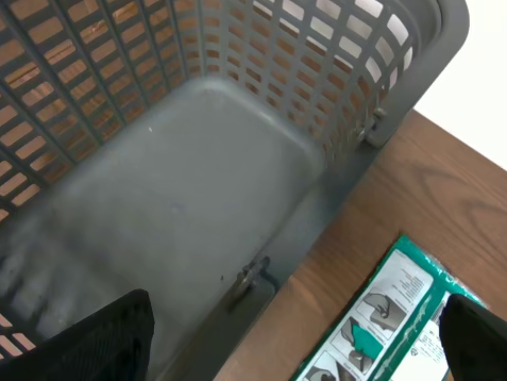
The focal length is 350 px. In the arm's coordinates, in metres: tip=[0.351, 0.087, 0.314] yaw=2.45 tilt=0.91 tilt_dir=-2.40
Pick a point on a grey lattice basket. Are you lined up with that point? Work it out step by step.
Grey lattice basket: at (70, 62)
Where the gripper would land if it went straight down: (244, 343)
Error right in the image ≈ -0.185 m
Error up in the image ≈ 0.228 m
Image right, in the arm's axes = (cos(yaw), sin(yaw)) = (cos(2.45), sin(2.45)) = (-0.770, 0.638)
Image up, in the arm's axes = (-sin(yaw), cos(yaw)) = (-0.638, -0.770)
Move = error right × image right + error up × image up = -0.185 × (-0.770, 0.638) + 0.228 × (-0.638, -0.770) = (-0.003, -0.294) m
Target = tip + move = (0.351, 0.087) + (-0.003, -0.294) = (0.348, -0.207) m
Distance to move = √((-0.003)² + (-0.294)²) = 0.294 m
Lined up (within 0.02 m)? 0.294 ≥ 0.02, so no
